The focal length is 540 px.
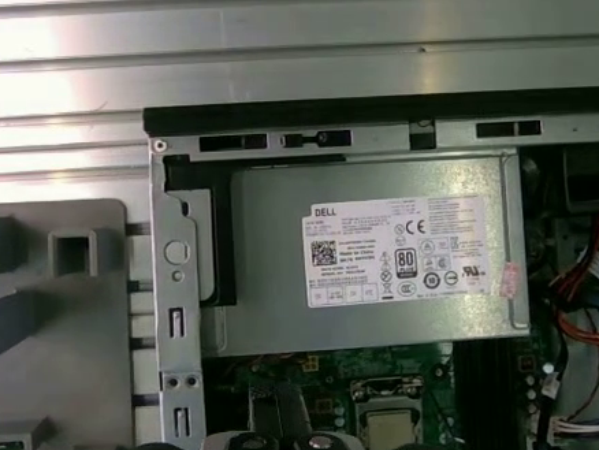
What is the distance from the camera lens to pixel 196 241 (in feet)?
0.68

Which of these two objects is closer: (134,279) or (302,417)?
(302,417)

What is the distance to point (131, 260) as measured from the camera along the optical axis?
1.213ft

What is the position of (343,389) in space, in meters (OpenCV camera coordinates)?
(0.029, 0.109, 0.371)

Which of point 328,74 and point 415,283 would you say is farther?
point 328,74

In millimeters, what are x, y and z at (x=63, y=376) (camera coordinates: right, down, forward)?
(-161, 104, 360)

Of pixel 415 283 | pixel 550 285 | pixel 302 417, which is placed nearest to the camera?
pixel 302 417

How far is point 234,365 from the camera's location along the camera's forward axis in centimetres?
35.9

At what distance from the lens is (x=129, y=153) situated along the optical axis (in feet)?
1.21

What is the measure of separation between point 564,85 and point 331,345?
293 mm

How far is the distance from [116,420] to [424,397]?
20.8 centimetres

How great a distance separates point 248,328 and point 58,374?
0.680 feet

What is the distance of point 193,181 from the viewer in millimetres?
207

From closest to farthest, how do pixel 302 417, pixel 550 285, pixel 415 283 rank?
pixel 302 417, pixel 415 283, pixel 550 285

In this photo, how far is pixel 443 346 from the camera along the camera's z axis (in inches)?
15.02

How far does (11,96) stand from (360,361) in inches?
11.90

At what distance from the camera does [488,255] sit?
23.5 cm

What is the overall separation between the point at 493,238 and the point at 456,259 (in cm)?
1.8

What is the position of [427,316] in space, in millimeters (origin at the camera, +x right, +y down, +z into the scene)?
(52, 38, 232)

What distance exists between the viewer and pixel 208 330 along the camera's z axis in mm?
219

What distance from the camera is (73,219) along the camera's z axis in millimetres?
359

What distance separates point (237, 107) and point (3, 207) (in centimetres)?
23.3
